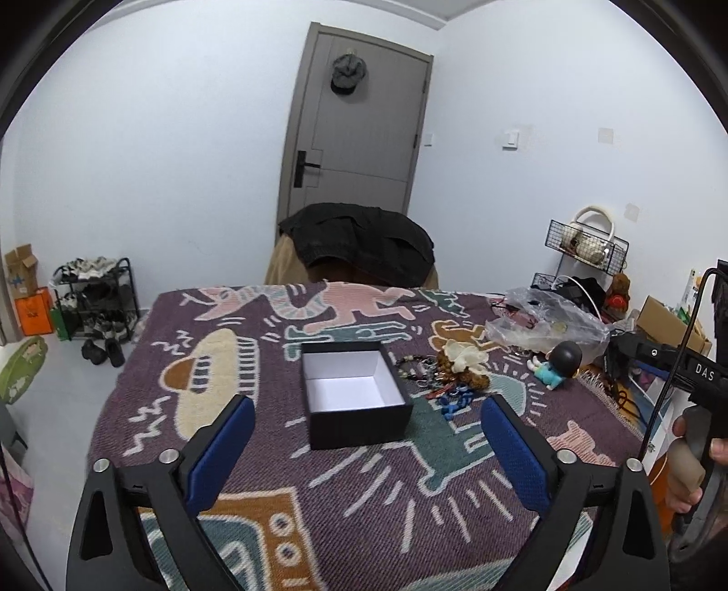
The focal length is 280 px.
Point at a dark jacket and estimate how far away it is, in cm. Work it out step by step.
Position in the image: (360, 243)
Edges: (279, 223), (434, 257)
Span in pixels = √((434 - 279)² + (257 - 223)²) = 159 px
Real span ≈ 48.9 cm
Distance = focal length × real span / span in pixels = 280 × 48.9 / 159 = 86.1 cm
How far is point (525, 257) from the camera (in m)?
1.00
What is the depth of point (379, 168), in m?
1.66
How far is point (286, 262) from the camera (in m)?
0.73
